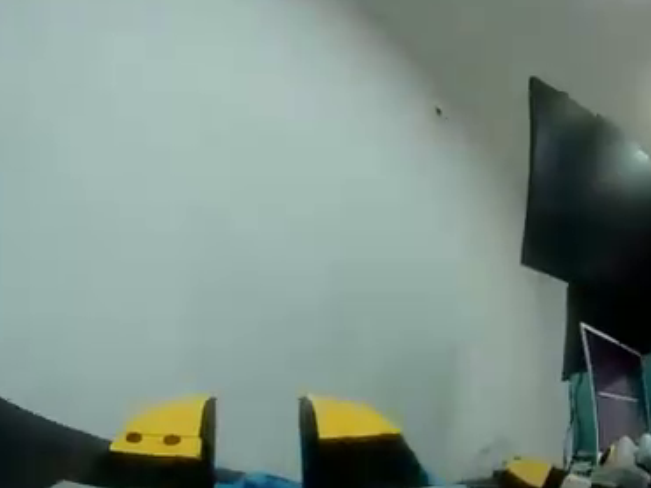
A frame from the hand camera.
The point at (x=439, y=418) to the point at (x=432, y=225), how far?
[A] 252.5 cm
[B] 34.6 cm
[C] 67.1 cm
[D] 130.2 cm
[C] 67.1 cm
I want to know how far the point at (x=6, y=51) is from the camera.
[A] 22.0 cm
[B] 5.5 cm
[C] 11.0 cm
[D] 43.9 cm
[D] 43.9 cm
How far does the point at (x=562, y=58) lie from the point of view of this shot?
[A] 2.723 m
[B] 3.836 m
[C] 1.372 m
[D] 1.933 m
[C] 1.372 m
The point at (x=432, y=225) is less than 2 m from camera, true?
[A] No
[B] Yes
[B] Yes
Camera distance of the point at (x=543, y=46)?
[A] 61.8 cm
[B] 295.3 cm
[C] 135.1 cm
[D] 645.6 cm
[C] 135.1 cm
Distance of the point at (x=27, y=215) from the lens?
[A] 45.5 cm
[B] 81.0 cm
[A] 45.5 cm
